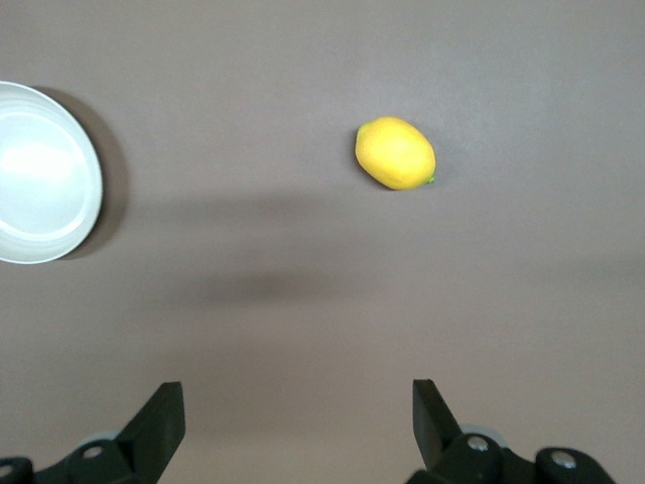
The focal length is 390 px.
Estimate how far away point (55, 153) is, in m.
0.43
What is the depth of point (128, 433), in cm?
11.4
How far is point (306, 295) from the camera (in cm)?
46.0
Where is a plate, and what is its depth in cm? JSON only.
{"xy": [50, 168], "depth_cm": 43.7}
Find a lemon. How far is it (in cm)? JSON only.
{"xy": [395, 153], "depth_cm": 37.7}
